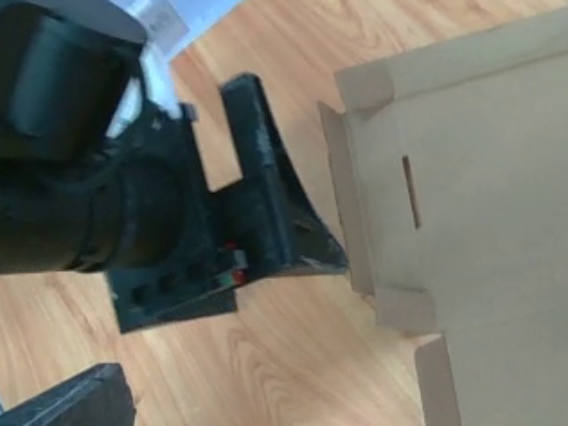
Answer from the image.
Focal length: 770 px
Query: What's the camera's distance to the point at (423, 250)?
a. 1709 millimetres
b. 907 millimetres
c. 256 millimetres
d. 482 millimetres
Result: d
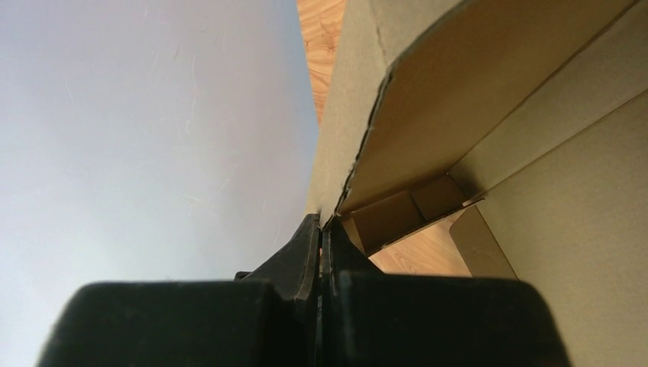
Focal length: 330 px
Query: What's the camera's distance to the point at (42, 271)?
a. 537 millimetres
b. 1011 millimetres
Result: a
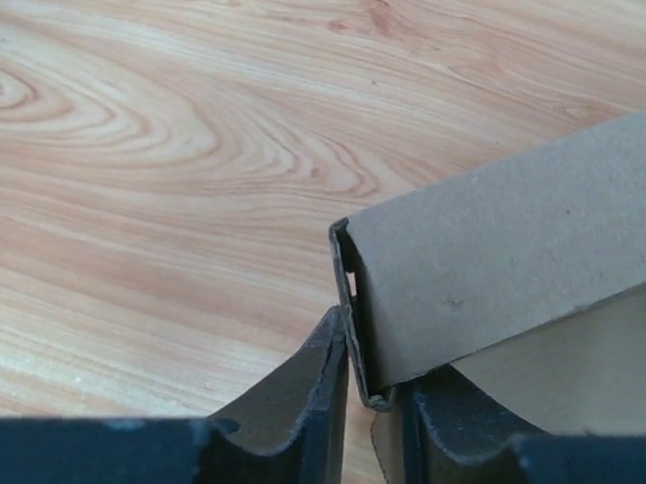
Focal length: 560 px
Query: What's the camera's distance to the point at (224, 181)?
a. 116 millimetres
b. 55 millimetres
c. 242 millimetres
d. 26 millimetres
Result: c
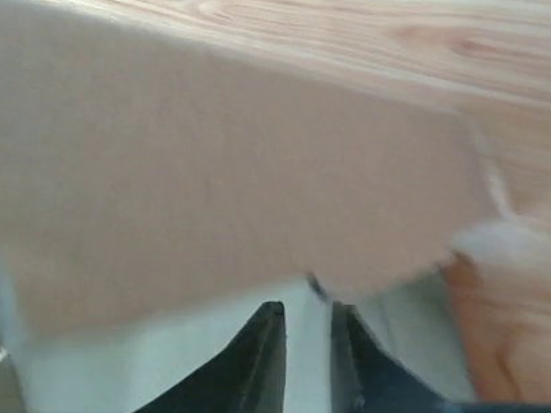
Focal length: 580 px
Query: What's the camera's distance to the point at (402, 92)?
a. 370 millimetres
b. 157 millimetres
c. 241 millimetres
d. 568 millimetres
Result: b
